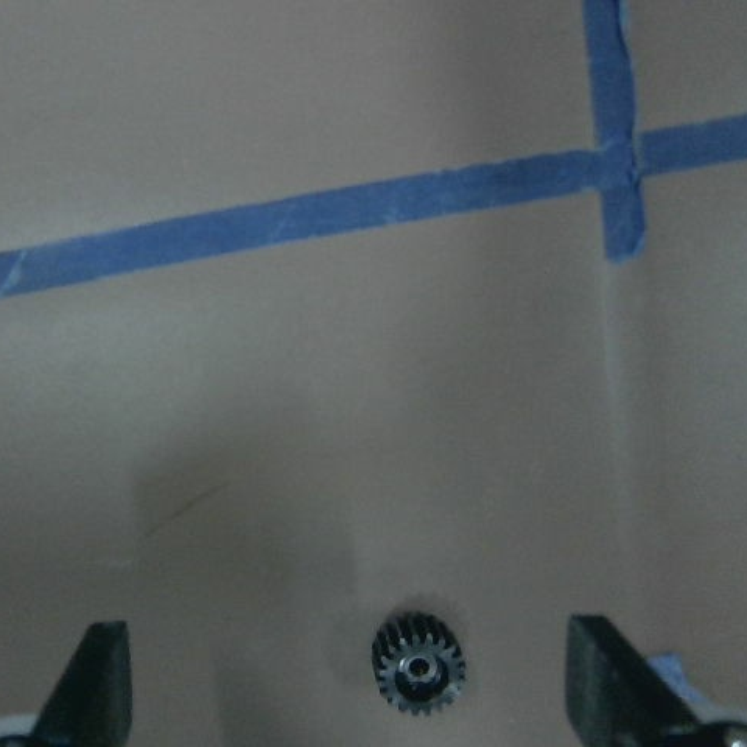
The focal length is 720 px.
Where is the small black toothed bearing gear near (419,668) left-right relative to the gripper fingers, and how far?
(A) left: 0.021 m (B) right: 0.021 m
Answer:
(B) right: 0.021 m
tcp to the small black toothed bearing gear near (419,668) along the approach axis, how far
(A) 0.019 m (B) 0.009 m
Answer:
(A) 0.019 m
How far do you have to raise or lower the gripper, in its own frame, to point straight at the small black toothed bearing gear near (419,668) in metres?
Answer:
Down: 0.018 m.
